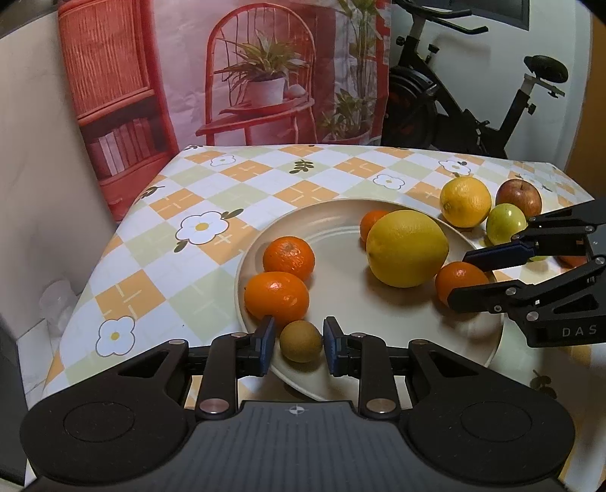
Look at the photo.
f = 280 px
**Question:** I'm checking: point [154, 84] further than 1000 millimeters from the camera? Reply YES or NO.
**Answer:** NO

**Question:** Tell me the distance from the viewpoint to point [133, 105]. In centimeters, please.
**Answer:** ~48.1 centimeters

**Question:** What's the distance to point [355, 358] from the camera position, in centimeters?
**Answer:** ~10.5 centimeters

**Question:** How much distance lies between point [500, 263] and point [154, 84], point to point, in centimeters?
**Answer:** ~69.1 centimeters

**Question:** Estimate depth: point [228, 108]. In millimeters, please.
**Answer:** ~677 millimeters

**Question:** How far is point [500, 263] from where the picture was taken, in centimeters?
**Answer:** ~17.1 centimeters

